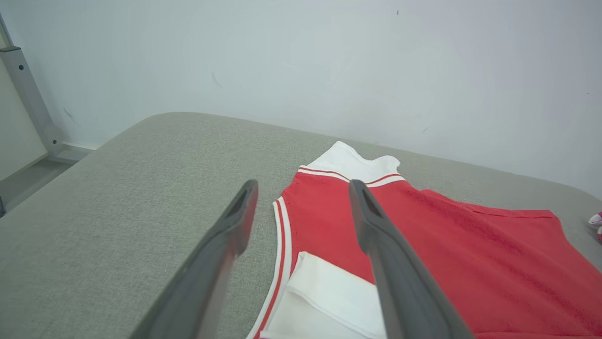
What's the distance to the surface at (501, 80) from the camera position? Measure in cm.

52.8 cm

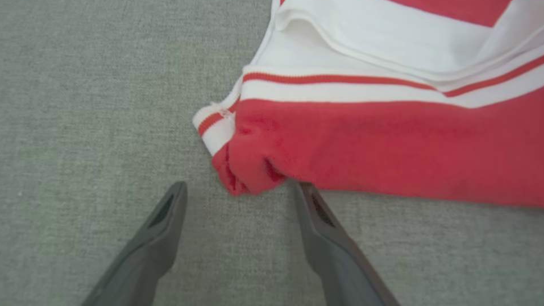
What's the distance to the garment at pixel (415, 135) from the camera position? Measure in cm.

11.2 cm

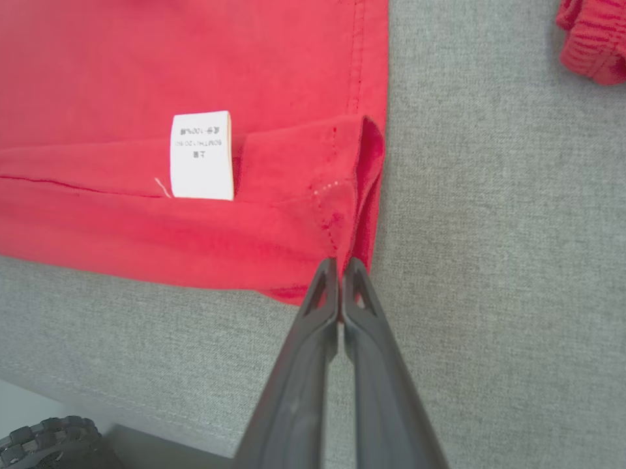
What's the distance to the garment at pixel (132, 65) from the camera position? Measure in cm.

18.2 cm

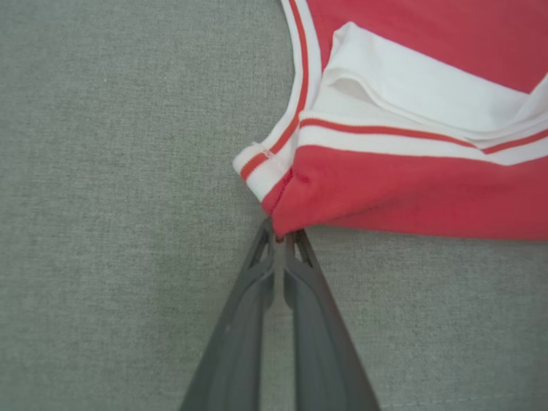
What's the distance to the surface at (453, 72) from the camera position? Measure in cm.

13.5 cm

